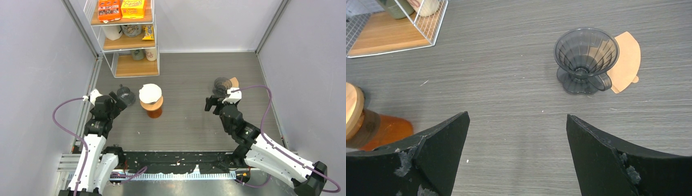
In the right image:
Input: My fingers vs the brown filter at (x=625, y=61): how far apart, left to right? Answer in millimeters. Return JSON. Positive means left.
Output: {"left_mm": -221}
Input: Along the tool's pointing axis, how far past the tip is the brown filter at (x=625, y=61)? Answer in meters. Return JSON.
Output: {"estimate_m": 0.21}
